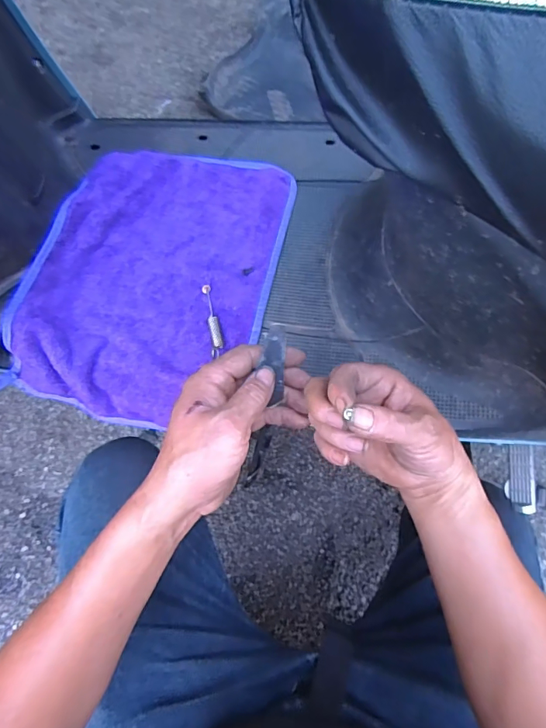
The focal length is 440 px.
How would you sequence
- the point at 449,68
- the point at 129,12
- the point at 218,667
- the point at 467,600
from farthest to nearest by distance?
the point at 129,12
the point at 218,667
the point at 467,600
the point at 449,68

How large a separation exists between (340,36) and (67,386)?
1.434 ft

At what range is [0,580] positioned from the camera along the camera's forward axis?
29.25 inches

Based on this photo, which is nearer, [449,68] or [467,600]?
[449,68]

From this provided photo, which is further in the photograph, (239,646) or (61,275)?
(61,275)

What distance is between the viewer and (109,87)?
1.018 metres

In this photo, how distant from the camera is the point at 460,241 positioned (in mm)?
295

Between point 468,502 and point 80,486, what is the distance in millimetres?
415

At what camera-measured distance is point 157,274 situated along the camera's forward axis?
1.743 ft

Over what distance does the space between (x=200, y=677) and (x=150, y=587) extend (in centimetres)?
17.2

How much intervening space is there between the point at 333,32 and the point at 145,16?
1.115m

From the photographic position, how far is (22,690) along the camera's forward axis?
27.0cm

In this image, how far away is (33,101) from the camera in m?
0.570

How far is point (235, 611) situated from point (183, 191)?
0.500 meters

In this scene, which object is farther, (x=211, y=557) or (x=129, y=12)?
(x=129, y=12)

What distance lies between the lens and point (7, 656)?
0.280 metres

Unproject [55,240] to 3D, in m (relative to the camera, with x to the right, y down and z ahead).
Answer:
(-0.252, -0.142, 0.515)

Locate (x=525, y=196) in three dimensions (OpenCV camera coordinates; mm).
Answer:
(117, -78, 206)

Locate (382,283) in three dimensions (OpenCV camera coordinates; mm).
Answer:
(115, -84, 465)

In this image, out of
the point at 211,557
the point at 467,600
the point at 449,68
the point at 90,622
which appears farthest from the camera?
the point at 211,557

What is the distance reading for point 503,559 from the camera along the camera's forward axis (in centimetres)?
32.6

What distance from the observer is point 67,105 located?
597 mm

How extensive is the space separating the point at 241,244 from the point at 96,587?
0.389 m
